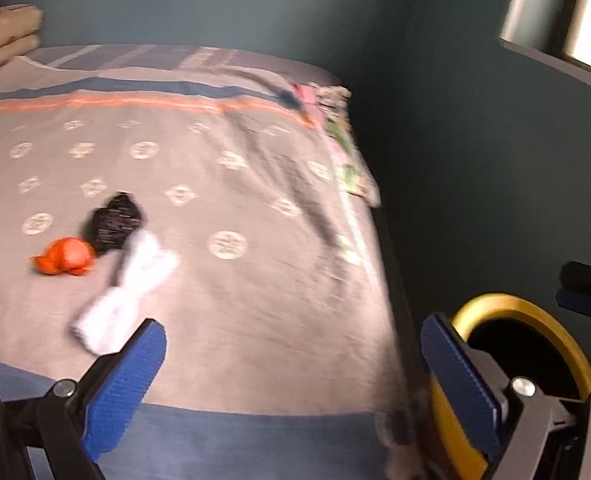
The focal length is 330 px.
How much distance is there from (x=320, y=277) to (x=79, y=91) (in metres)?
0.762

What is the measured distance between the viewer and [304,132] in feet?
2.073

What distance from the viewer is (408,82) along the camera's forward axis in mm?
1309

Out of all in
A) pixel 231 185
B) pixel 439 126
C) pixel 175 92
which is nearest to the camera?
pixel 231 185

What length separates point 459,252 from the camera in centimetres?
82.1

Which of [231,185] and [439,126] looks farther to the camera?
[439,126]

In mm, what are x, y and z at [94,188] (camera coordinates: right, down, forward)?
(-315, -79, 437)

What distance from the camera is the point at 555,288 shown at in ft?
1.528

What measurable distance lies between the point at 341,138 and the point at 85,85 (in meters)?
0.681

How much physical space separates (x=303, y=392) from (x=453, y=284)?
0.693 meters

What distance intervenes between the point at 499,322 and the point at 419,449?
189mm

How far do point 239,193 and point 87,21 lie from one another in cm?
172.3

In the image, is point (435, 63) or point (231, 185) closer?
point (231, 185)

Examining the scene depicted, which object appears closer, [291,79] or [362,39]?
[291,79]

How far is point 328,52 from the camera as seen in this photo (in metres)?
1.421

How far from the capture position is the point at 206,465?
21.2 centimetres

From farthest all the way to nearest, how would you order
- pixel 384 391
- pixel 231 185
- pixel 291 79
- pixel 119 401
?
pixel 291 79, pixel 231 185, pixel 384 391, pixel 119 401

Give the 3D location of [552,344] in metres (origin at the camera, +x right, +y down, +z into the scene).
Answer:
(0.347, 0.146, 0.323)

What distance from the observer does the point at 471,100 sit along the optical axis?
2.681 ft

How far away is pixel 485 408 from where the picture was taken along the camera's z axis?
0.215 feet

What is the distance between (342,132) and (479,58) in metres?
0.533

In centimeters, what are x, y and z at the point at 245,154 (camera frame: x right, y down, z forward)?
(-8.8, -15.2, 56.2)

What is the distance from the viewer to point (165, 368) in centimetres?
27.4
